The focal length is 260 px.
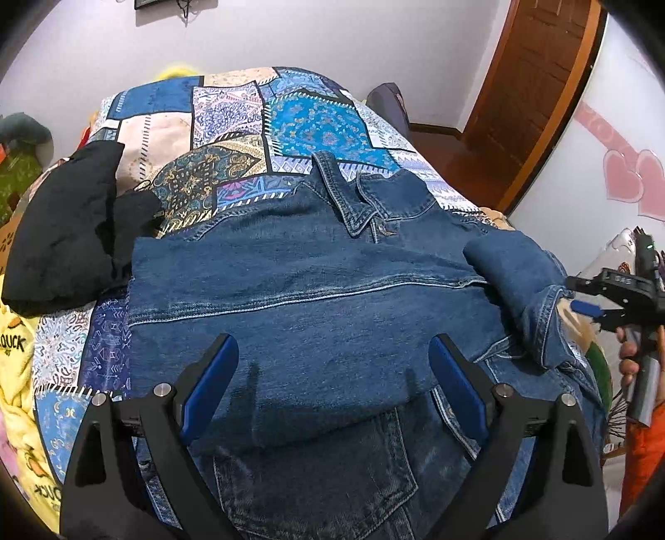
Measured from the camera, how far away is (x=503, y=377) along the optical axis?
0.599ft

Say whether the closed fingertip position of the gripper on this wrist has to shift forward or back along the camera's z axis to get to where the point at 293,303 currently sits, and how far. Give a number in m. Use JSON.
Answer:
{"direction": "forward", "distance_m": 0.066}

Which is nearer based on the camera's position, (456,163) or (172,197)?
(172,197)

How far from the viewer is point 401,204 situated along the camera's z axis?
320 mm

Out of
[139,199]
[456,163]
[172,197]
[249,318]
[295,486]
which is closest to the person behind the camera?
[295,486]

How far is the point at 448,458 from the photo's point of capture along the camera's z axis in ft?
0.38

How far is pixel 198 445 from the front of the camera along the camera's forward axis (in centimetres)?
11.0

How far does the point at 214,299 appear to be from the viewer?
0.18m

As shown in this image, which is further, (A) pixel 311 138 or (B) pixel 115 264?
(A) pixel 311 138

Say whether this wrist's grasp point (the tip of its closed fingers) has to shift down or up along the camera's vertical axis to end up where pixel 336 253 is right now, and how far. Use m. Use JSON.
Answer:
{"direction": "up", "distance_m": 0.049}

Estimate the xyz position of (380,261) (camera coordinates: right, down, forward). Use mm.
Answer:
(46, -6, 246)

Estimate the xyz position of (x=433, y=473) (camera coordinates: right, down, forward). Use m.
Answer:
(0.061, 0.125, 0.109)

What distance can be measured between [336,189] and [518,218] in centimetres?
120.6

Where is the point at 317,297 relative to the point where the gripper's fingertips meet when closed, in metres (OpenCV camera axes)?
(-0.012, -0.012, 0.074)

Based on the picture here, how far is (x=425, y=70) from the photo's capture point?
4.198 feet

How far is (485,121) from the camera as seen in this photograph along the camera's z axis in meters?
1.51

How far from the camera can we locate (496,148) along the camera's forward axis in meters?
1.51

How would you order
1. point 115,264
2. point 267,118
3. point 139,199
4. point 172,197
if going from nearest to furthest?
point 115,264 < point 139,199 < point 172,197 < point 267,118

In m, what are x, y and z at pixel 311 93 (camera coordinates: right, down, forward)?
(-0.049, -0.391, 0.474)

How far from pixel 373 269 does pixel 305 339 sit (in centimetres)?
9.8

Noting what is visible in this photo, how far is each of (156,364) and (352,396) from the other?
14.1 centimetres

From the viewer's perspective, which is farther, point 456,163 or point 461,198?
point 456,163

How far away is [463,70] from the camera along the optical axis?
1.31 metres

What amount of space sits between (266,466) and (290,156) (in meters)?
0.36

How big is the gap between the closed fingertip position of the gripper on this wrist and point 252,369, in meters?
0.06

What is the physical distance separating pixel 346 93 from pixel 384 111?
86.0cm

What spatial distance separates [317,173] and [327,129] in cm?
24.9
